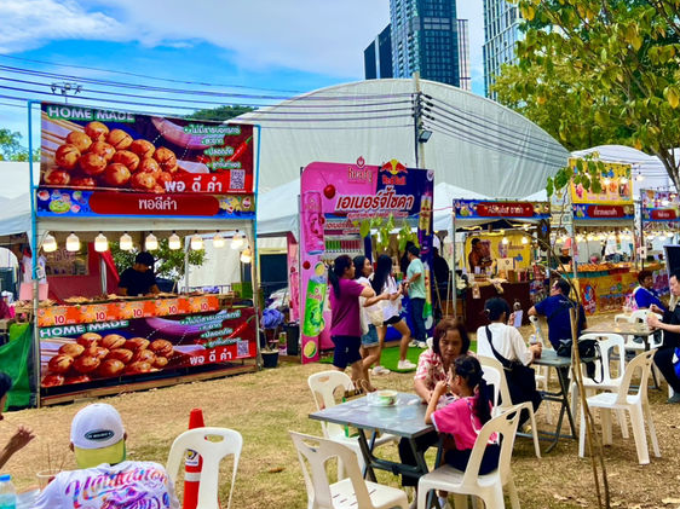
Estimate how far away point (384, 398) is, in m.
4.457
